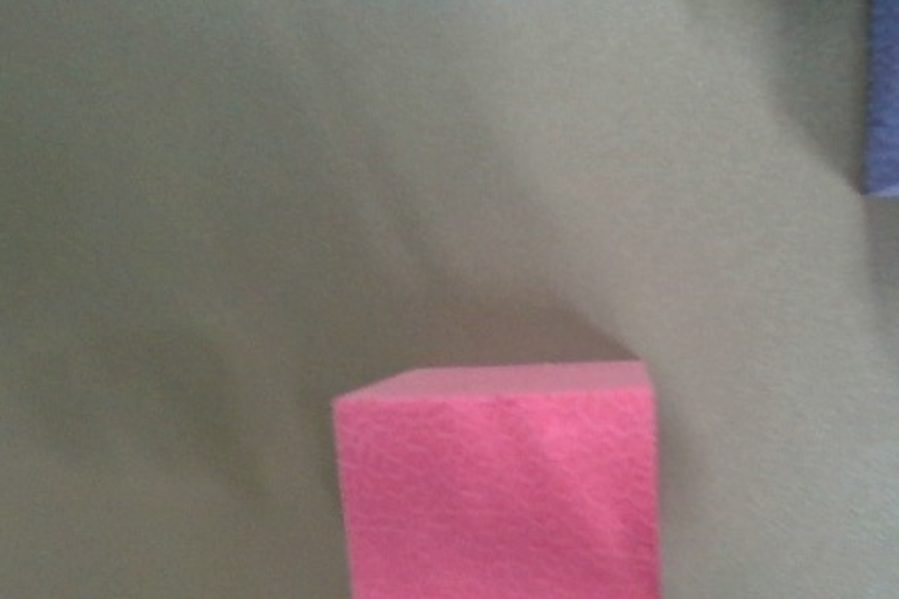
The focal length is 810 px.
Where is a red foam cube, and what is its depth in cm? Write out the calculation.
Position in the image: (504, 535)
Edges: (347, 543), (657, 531)
Apparent size = √((657 − 347)² + (543 − 531)²) = 310 px
Actual size ≈ 5.8 cm
Depth = focal length × actual size ÷ apparent size = 810 × 5.8 ÷ 310 = 15.2 cm
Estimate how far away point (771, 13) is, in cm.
18.9
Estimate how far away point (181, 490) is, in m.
0.21
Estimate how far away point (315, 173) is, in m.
0.20
